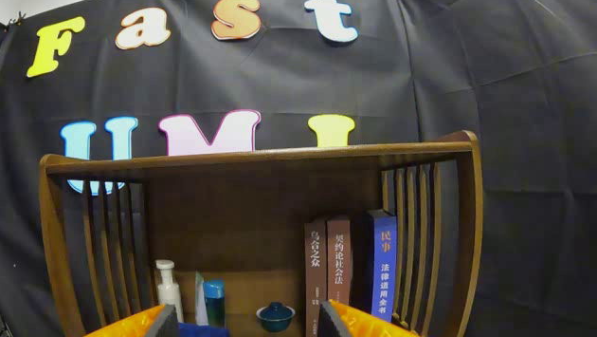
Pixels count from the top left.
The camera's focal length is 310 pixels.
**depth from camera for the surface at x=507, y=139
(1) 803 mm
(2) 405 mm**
(1) 803 mm

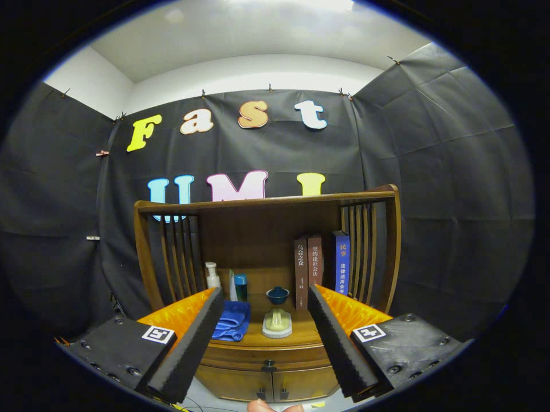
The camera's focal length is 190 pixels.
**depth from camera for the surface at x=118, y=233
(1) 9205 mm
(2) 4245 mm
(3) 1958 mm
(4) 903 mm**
(4) 903 mm

